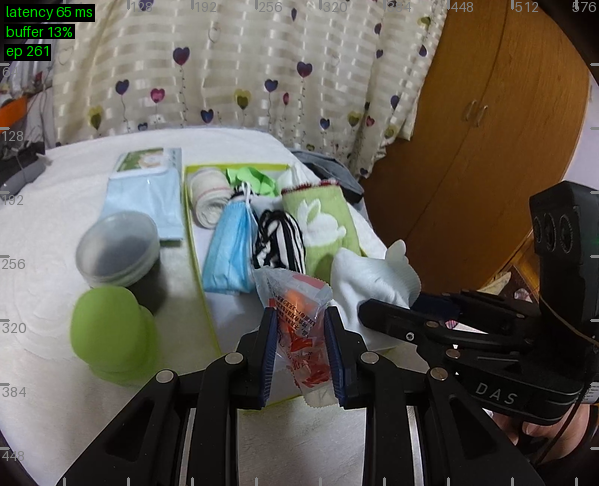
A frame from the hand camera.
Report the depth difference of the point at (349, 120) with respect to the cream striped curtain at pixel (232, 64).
roughly 32.4 centimeters
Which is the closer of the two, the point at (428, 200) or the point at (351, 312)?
the point at (351, 312)
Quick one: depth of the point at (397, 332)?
roughly 11.3 centimeters
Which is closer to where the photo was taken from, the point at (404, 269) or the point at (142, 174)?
the point at (404, 269)
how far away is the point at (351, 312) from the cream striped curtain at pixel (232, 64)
roughly 74.2 centimeters
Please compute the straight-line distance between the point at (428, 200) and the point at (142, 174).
roughly 95.0 centimeters
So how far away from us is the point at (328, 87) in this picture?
roughly 68.3 centimeters
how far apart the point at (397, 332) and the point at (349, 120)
roughly 93.6 centimeters
